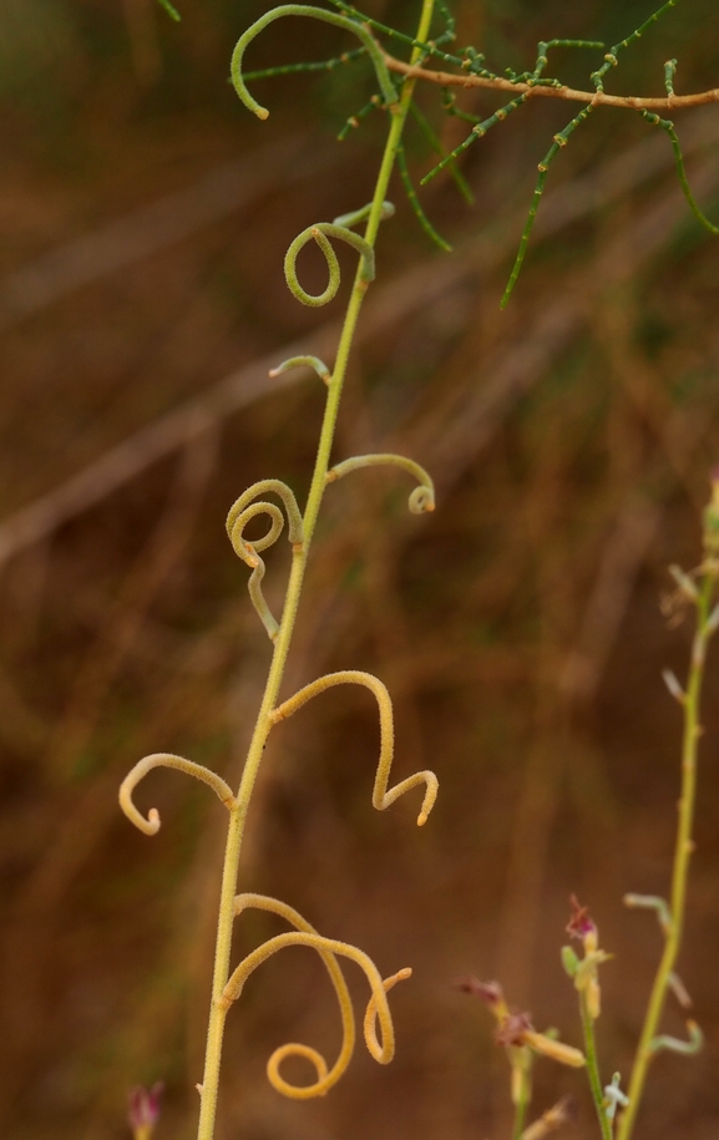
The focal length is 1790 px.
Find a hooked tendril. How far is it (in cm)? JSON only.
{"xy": [385, 738], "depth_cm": 20.8}
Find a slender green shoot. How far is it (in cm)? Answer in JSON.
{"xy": [537, 196], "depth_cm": 22.5}
